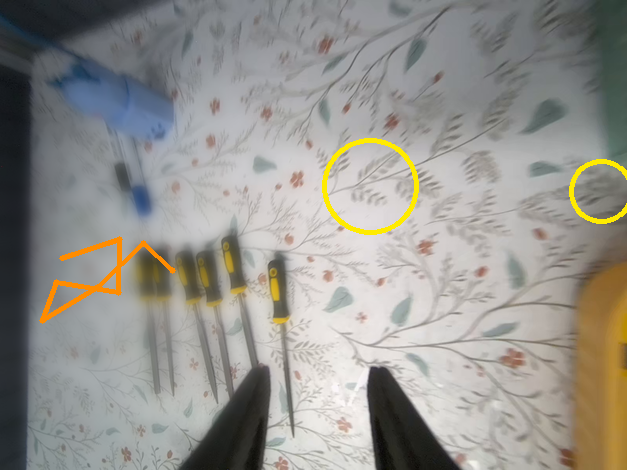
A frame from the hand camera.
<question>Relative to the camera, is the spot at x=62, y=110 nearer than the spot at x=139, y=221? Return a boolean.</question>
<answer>false</answer>
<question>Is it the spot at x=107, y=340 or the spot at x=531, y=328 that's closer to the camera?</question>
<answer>the spot at x=531, y=328</answer>
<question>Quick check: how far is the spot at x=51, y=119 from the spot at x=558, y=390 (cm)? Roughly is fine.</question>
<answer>approximately 76 cm</answer>
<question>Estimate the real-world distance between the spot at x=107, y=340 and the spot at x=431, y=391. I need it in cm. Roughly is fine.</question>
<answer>approximately 44 cm</answer>
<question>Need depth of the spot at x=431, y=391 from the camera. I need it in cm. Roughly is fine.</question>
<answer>approximately 24 cm</answer>
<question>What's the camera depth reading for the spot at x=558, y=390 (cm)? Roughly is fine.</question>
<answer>approximately 20 cm</answer>
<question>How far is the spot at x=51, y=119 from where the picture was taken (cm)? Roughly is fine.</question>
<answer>approximately 46 cm</answer>
